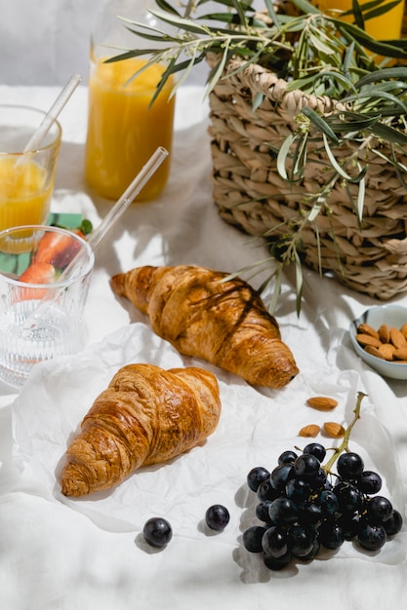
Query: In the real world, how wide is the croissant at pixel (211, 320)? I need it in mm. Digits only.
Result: 67
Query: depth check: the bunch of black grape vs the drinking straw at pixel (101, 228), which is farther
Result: drinking straw
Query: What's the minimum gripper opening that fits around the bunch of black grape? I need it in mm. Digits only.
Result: 85
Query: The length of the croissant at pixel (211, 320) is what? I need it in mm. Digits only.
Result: 150
